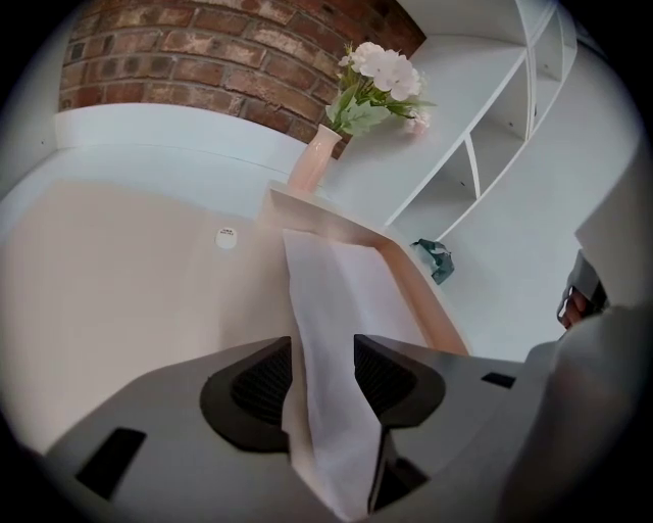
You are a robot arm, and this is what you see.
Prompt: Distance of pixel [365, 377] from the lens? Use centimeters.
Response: ~8.1 cm

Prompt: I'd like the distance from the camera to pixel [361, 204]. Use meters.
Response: ~0.276 m

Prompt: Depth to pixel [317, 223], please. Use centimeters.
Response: ~17.5 cm

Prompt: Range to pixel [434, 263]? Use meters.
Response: ~0.249 m

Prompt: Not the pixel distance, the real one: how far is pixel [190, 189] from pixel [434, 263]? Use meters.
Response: ~0.399 m

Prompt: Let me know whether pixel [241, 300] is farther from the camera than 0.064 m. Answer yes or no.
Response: yes

